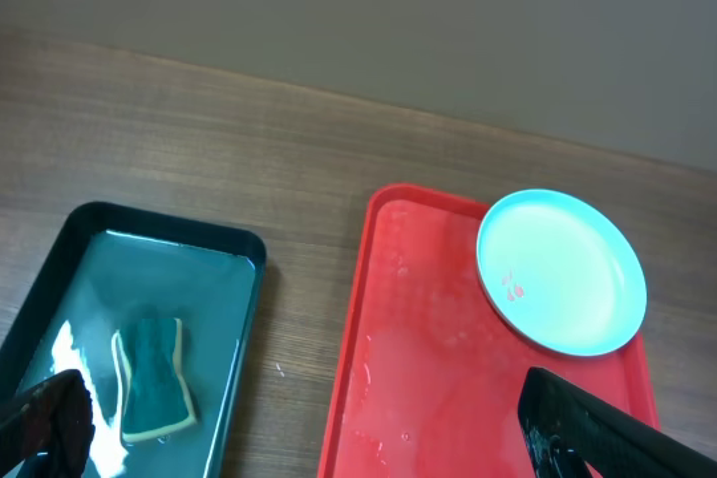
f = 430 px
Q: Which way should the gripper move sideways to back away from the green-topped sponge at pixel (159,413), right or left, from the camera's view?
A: right
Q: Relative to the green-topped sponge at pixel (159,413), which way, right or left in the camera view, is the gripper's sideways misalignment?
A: right
